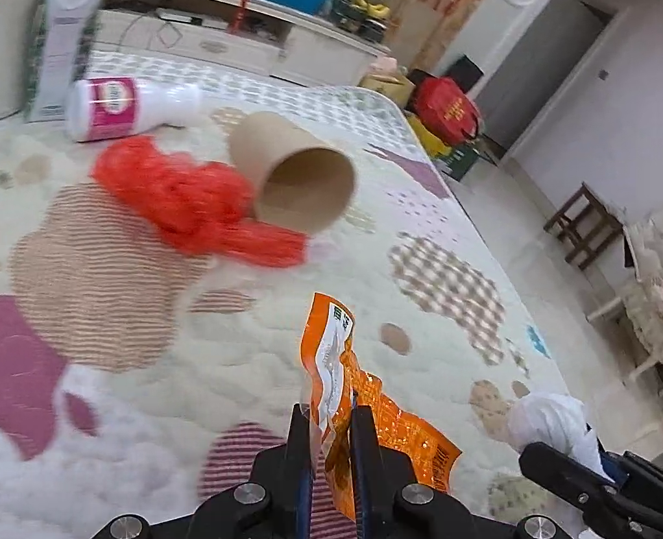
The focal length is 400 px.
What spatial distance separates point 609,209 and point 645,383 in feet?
3.898

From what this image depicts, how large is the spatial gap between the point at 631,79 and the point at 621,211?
4.045ft

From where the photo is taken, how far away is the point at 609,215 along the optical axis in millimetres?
2225

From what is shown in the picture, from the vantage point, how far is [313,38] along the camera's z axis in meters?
1.544

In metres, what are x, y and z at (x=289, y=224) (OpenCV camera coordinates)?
(-0.031, -0.034, 0.291)

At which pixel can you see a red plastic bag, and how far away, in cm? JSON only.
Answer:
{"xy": [186, 203], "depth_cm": 19.4}

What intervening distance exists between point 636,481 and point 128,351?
0.294m

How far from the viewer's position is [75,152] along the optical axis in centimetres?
24.5

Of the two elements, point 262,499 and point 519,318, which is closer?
point 262,499

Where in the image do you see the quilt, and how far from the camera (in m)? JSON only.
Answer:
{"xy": [11, 366], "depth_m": 0.134}

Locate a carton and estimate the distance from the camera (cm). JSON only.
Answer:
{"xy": [63, 41], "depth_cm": 22.0}

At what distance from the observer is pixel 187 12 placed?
1427 millimetres

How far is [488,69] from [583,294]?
1.559 metres

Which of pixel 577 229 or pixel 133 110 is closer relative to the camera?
pixel 133 110

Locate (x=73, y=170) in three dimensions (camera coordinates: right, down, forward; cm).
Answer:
(-17.8, -7.6, 23.2)

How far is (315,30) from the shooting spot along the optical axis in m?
1.506

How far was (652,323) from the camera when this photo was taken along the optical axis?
5.218 feet

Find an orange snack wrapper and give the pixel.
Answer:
(335,366)

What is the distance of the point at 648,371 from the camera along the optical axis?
6.815 feet

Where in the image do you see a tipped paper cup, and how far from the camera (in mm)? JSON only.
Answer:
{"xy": [296, 178], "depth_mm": 303}

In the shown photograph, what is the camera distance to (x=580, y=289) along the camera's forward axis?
2222 millimetres

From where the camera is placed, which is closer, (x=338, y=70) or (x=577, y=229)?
(x=338, y=70)

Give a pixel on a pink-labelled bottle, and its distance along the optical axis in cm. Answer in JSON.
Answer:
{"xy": [121, 109], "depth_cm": 25.7}
